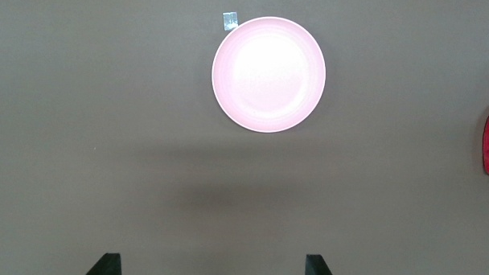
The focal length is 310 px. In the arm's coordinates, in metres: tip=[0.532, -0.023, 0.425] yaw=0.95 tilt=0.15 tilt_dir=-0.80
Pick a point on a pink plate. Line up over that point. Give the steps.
Pink plate: at (268, 67)
Where the gripper would land: (234, 122)
Gap right in the picture ≈ 0.061 m
Gap up in the picture ≈ 0.098 m
Picture right, in the arm's axes = (cos(yaw), sin(yaw)) = (cos(0.95), sin(0.95)) = (0.582, 0.813)
Picture up, in the arm's axes = (-sin(yaw), cos(yaw)) = (-0.813, 0.582)
Move = gap right × picture right + gap up × picture up = 0.061 × (0.582, 0.813) + 0.098 × (-0.813, 0.582) = (-0.044, 0.107) m
Goal = tip + move = (0.532, -0.023) + (-0.044, 0.107) = (0.488, 0.084) m
Distance to move = √((-0.044)² + 0.107²) = 0.116 m
Lined up already (within 0.02 m)? 0.116 ≥ 0.02, so no
